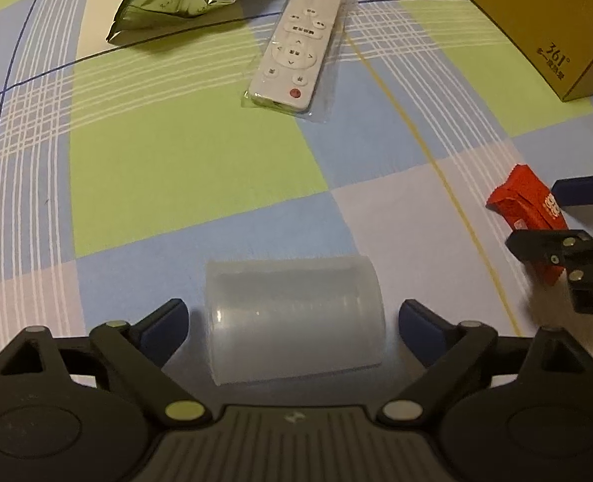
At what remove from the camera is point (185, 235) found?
0.190 metres

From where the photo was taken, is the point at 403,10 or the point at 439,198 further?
the point at 403,10

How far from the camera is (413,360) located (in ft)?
0.554

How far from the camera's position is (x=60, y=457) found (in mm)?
45

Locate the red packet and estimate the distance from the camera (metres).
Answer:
(526,206), 0.189 metres

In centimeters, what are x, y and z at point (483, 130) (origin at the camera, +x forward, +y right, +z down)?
(23.2, 13.2, -7.7)

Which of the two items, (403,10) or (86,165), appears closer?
(86,165)

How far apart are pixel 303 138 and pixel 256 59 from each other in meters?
0.078

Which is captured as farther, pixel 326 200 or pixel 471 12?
pixel 471 12

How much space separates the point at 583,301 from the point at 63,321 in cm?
25.8

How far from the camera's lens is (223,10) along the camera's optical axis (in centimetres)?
26.2

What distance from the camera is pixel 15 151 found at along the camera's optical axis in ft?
0.663

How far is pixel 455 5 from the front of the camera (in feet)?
0.966

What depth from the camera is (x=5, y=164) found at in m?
0.198

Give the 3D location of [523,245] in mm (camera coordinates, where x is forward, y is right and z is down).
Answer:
(182, 127, 4)

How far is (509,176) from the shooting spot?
0.669 ft

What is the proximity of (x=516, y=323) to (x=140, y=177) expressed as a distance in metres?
0.232

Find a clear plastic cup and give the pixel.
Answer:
[297, 320]

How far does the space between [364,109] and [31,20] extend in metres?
0.344

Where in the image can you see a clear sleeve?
(297, 45)
